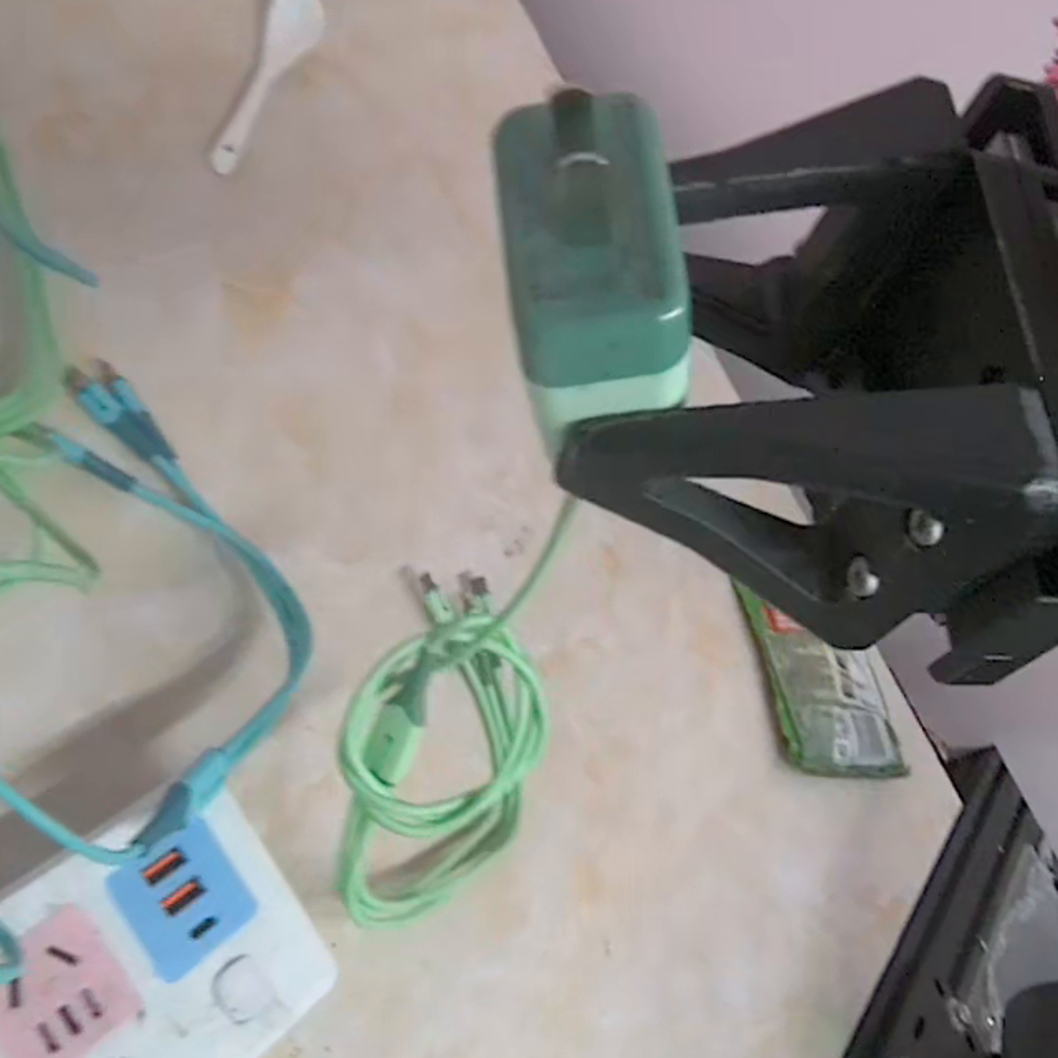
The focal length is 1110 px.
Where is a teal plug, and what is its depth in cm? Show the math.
Location: (595, 271)
Opposite edges: (508, 282), (679, 253)
Apparent span = sqrt((679 - 508)^2 + (282 - 253)^2) = 173 px
Real span: about 2.6 cm
Depth = focal length * real span / apparent span = 1110 * 2.6 / 173 = 16.7 cm
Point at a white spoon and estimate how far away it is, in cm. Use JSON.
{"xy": [298, 17], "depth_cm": 54.0}
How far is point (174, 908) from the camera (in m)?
0.32
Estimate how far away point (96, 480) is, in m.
0.39
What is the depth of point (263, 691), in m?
0.40
